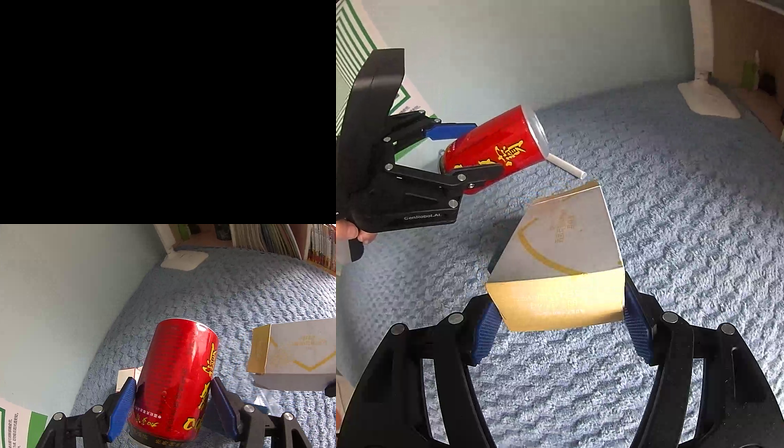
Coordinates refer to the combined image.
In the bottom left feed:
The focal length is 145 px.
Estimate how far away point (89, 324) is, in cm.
33.2
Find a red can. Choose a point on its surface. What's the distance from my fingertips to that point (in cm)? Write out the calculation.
Where the fingertips would meet: at (172, 385), depth ≈ 13.1 cm
Red can: at (175, 382), depth ≈ 9.5 cm
Forward = object depth - fingertip depth = 9.5 - 13.1 = -3.6 cm
Right of the fingertips ≈ 0.2 cm
Down from the fingertips ≈ -1.1 cm
Total distance = sqrt(forward^2 + right^2 + down^2) = sqrt((-3.6)^2 + 0.2^2 + (-1.1)^2) = 3.8 cm
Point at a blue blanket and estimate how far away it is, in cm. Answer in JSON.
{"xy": [255, 298], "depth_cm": 27.7}
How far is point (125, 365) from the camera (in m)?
0.305
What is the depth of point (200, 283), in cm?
34.6
